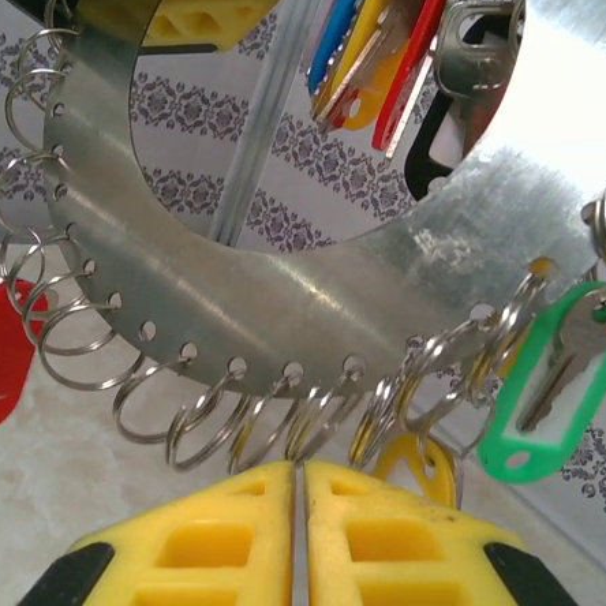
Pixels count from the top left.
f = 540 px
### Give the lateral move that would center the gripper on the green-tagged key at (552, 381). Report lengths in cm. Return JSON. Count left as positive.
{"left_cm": -5}

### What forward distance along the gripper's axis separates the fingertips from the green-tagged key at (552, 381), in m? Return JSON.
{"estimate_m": 0.01}

